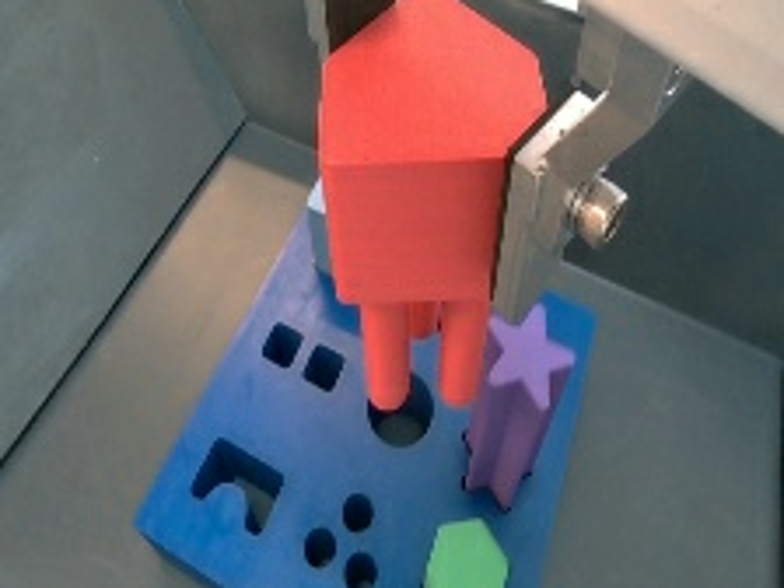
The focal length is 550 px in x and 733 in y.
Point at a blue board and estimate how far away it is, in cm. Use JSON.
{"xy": [320, 512], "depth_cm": 32.6}
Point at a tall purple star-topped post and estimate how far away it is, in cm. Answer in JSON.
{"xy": [526, 376], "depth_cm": 25.5}
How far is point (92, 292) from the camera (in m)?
0.431
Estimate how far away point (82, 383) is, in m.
0.414
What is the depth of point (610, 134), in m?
0.101
